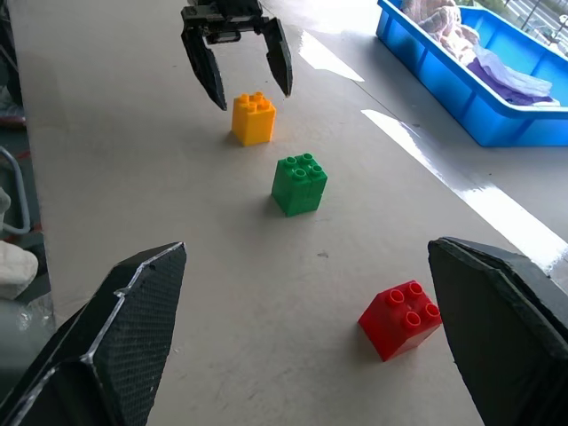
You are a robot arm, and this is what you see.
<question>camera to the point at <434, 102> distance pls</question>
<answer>The camera is separated from the point at <434, 102> by 44.6 cm.</answer>
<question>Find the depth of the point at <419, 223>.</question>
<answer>The depth of the point at <419, 223> is 29.7 cm.</answer>
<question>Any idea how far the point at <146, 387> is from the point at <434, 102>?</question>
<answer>The Euclidean distance from the point at <146, 387> to the point at <434, 102> measures 47.7 cm.</answer>
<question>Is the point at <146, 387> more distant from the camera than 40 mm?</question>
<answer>Yes</answer>
